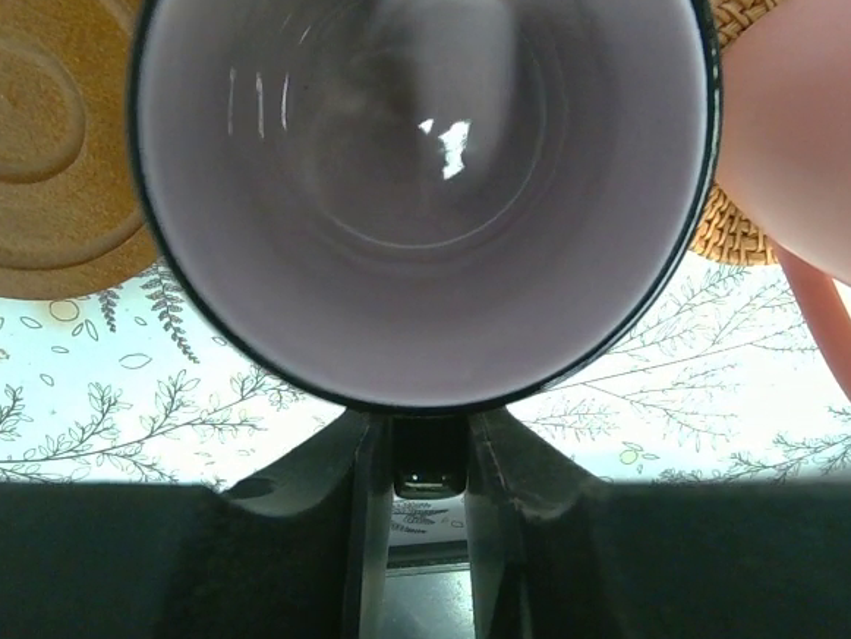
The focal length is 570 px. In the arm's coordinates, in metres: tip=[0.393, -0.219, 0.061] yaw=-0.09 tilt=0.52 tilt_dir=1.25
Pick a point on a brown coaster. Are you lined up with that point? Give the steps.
Brown coaster: pixel (59, 230)
Going straight down, the gripper lands at: (427, 379)
Error right in the picture ≈ -0.103 m
Error up in the picture ≈ 0.032 m
Picture right, in the arm's axes = (cos(yaw), sin(yaw)) = (cos(-0.09), sin(-0.09)) = (0.996, -0.090)
Picture up, in the arm's axes = (-sin(yaw), cos(yaw)) = (0.090, 0.996)
Move = error right · picture right + error up · picture up = -0.103 · (0.996, -0.090) + 0.032 · (0.090, 0.996) = (-0.100, 0.041) m
New position = tip + move = (0.393, -0.219) + (-0.100, 0.041) = (0.293, -0.178) m
Distance to move = √((-0.100)² + 0.041²) = 0.108 m
Lined up (within 0.02 m)? 0.108 ≥ 0.02, so no
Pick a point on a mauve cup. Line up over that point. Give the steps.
Mauve cup: pixel (424, 167)
Going straight down, the gripper lands at: (427, 379)
Error right in the picture ≈ 0.001 m
Error up in the picture ≈ 0.052 m
Picture right, in the arm's axes = (cos(yaw), sin(yaw)) = (cos(-0.09), sin(-0.09)) = (0.996, -0.090)
Picture up, in the arm's axes = (-sin(yaw), cos(yaw)) = (0.090, 0.996)
Move = error right · picture right + error up · picture up = 0.001 · (0.996, -0.090) + 0.052 · (0.090, 0.996) = (0.006, 0.052) m
New position = tip + move = (0.393, -0.219) + (0.006, 0.052) = (0.399, -0.167) m
Distance to move = √(0.006² + 0.052²) = 0.052 m
Lined up before the move (within 0.02 m)? 0.052 ≥ 0.02, so no
